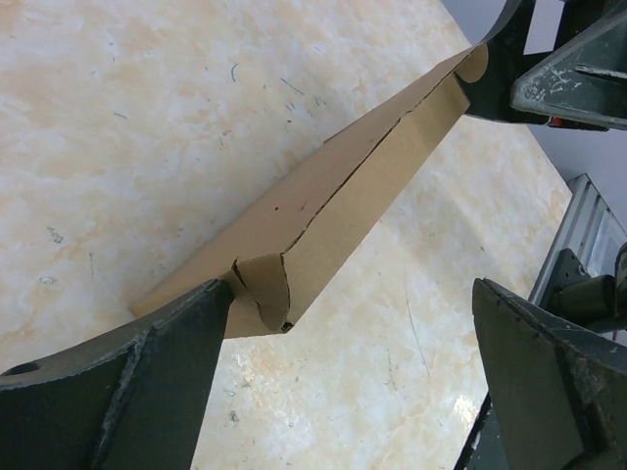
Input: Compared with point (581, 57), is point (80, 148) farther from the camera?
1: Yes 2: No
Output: 1
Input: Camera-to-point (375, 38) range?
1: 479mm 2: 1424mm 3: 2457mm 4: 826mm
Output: 1
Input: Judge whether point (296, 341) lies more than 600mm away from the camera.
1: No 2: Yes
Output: 1
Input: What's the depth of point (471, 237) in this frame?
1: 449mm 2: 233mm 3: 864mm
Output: 1
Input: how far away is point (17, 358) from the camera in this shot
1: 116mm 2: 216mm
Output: 2
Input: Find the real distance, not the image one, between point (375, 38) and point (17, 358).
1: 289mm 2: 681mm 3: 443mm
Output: 3
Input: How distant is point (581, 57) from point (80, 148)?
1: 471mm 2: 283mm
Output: 2
